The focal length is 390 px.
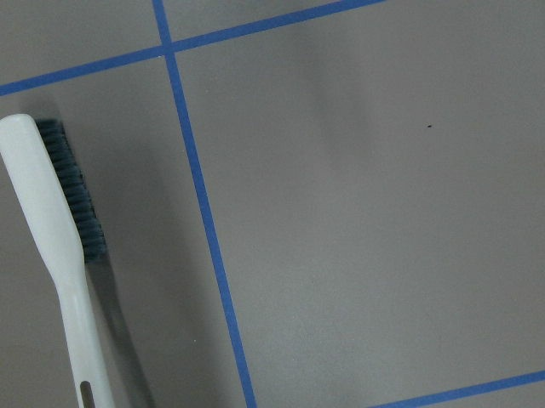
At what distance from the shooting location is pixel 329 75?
14.92 inches

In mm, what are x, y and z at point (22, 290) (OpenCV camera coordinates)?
(-255, 89, 399)

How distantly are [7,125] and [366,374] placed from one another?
40.6cm

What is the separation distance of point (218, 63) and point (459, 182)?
26.0 cm

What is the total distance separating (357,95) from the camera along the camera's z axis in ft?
1.245

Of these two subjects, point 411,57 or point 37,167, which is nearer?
point 37,167

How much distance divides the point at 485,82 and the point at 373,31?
11.8cm

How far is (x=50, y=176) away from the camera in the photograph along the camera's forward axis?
0.345 meters

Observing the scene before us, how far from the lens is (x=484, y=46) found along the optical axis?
0.374m

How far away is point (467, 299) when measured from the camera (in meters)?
0.387

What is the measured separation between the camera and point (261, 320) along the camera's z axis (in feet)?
1.294

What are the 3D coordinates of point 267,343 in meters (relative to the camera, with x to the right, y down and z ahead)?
(-0.006, 0.142, 0.395)

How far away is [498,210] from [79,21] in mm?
447

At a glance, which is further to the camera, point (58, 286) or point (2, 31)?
point (2, 31)

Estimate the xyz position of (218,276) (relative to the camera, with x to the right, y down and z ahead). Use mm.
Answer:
(-55, 74, 393)

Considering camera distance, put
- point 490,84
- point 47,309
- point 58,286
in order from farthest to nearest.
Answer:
point 47,309
point 490,84
point 58,286

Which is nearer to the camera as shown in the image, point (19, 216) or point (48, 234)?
point (48, 234)

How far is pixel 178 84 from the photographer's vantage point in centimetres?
38.3

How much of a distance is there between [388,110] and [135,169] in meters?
0.254

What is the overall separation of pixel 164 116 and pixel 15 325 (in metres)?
0.263

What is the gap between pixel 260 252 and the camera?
15.38 inches

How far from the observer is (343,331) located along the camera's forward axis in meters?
0.393

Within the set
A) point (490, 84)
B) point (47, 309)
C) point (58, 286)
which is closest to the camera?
point (58, 286)
